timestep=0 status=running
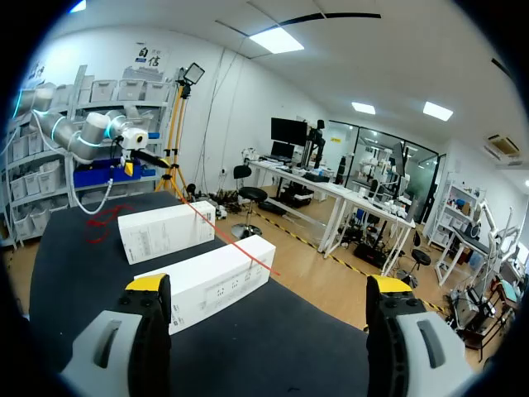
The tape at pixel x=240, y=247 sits 33.2 cm from the camera.
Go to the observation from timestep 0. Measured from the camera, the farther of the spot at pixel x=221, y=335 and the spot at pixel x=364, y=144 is the spot at pixel x=364, y=144.
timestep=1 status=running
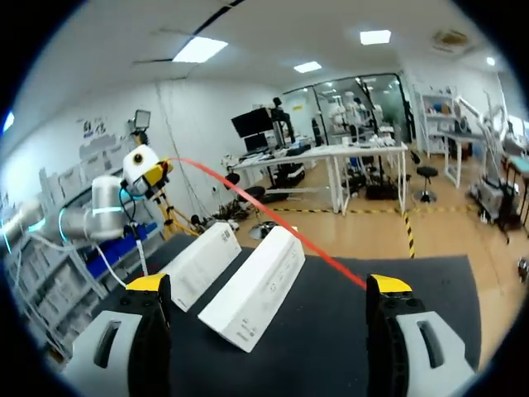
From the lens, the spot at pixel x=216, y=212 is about 307.8 cm away.
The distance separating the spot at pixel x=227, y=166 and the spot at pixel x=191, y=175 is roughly 68.7 cm.
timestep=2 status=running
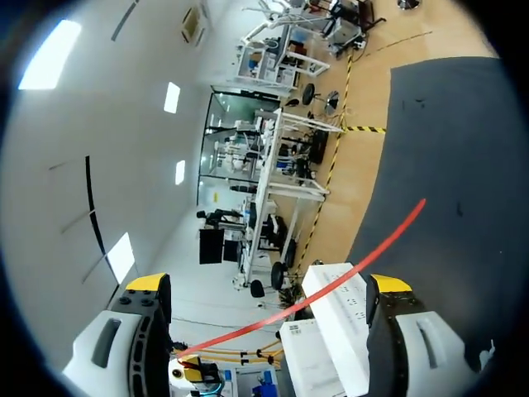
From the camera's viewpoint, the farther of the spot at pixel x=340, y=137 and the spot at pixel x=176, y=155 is the spot at pixel x=176, y=155.
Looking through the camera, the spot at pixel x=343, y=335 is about 18.1 cm away.
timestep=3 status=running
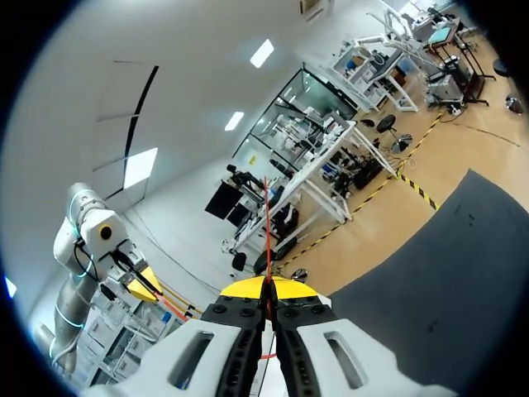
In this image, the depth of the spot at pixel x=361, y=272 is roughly 119.7 cm.
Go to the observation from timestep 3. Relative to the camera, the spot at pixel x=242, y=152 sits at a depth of 514.5 cm.
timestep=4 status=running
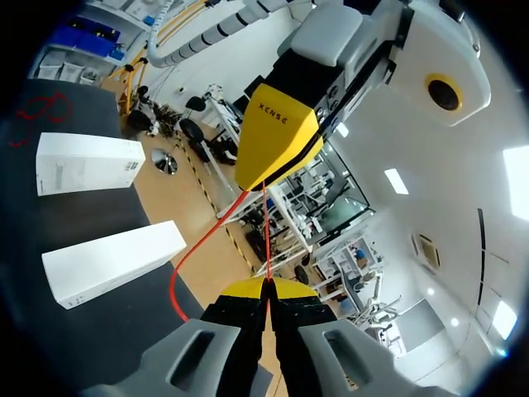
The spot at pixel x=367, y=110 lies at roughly 239.4 cm from the camera.
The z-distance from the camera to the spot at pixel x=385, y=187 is 365.7 cm.
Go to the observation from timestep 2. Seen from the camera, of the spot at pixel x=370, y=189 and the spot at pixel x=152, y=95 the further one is the spot at pixel x=152, y=95.
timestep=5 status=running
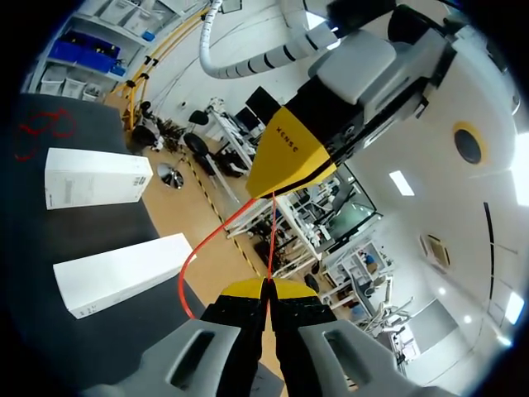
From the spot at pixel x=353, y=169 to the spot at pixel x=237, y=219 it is 468.1 cm.
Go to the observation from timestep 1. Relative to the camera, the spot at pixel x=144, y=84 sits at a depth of 175.3 cm.
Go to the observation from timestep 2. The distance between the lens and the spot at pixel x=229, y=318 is 227.7 cm.
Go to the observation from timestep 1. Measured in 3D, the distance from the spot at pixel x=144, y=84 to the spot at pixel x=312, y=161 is 386.1 cm.
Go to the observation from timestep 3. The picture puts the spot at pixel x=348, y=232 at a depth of 173.4 cm.
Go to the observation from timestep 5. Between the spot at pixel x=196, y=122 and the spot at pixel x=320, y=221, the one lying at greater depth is the spot at pixel x=320, y=221.
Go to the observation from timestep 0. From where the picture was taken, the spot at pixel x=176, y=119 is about 199.0 cm away.
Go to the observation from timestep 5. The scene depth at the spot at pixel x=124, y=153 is 40.8 cm.
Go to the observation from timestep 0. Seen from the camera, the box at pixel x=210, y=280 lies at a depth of 24.4 cm.
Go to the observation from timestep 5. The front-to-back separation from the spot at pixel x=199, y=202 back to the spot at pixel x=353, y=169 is 326.0 cm.
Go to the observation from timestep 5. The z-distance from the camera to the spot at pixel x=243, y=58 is 212.6 cm.
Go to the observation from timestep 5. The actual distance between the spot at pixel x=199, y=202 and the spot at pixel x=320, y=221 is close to 149.3 cm.
